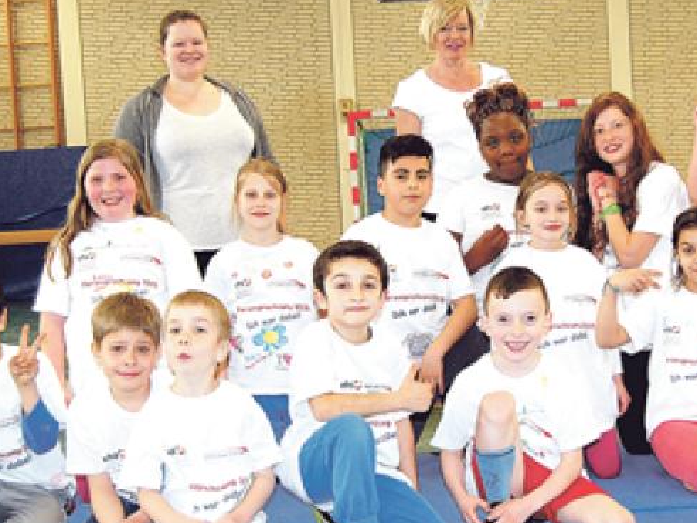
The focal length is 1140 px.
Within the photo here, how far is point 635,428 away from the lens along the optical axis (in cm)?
459

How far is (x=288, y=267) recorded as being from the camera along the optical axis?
4035 mm

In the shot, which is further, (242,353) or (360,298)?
(242,353)

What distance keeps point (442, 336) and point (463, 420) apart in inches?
26.3

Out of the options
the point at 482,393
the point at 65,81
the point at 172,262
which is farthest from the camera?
the point at 65,81

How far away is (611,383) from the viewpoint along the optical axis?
411cm

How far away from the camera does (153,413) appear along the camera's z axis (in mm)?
3163

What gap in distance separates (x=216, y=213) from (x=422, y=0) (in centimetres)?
962

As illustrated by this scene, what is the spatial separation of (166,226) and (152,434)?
1092mm

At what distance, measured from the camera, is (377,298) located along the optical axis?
343 centimetres

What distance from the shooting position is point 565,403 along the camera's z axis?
3283mm

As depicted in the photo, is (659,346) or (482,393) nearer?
(482,393)

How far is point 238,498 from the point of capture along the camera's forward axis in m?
3.20

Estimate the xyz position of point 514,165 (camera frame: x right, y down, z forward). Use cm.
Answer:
(64, -37, 434)

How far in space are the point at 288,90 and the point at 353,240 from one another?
35.3 feet

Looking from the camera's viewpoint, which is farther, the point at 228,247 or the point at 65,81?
the point at 65,81

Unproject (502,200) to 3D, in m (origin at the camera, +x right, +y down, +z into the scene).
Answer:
(0.60, -0.24, 4.40)

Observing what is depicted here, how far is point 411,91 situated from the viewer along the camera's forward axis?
188 inches

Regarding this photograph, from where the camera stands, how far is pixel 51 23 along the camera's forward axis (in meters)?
14.5

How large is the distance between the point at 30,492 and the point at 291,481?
0.85 metres

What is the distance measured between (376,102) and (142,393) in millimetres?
10847

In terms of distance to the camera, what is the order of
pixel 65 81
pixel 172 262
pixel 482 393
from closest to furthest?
pixel 482 393
pixel 172 262
pixel 65 81

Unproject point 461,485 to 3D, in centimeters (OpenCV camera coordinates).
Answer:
(33, 66, 334)
